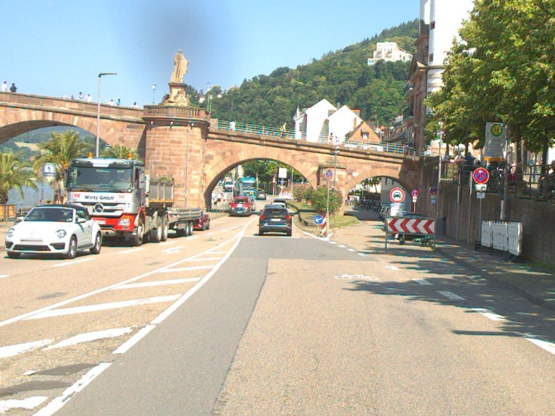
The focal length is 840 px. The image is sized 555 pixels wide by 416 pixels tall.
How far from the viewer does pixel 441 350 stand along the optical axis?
8.88m

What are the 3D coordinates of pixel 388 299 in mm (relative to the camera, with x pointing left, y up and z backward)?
(-1843, -1438, -13864)

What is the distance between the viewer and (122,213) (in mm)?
31054

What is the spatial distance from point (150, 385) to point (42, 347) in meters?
2.40

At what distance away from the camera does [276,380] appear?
7342 mm

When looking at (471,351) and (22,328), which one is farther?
(22,328)

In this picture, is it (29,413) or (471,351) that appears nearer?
(29,413)

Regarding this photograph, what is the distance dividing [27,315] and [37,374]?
405 centimetres

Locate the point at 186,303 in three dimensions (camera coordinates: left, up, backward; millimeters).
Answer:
(1367, -1373, -12864)

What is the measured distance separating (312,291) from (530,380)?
7768 mm

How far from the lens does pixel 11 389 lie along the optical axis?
704 centimetres

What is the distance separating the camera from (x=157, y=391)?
694 centimetres

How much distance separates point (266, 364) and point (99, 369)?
5.11 feet

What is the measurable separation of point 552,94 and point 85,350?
1759 centimetres

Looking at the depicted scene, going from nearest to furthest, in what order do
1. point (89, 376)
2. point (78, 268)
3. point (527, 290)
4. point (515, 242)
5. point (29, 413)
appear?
point (29, 413), point (89, 376), point (527, 290), point (78, 268), point (515, 242)

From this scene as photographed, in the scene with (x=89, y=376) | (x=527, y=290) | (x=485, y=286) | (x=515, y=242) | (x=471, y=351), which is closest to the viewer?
(x=89, y=376)

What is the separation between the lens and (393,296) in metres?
14.3

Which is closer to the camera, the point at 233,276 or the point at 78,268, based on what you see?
the point at 233,276

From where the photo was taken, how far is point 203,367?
792cm

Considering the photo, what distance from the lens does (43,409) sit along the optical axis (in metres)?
6.30

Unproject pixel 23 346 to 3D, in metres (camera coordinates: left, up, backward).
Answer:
(2.65, -1.38, -9.00)

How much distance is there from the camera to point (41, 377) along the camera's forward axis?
7411mm

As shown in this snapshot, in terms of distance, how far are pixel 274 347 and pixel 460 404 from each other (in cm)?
293
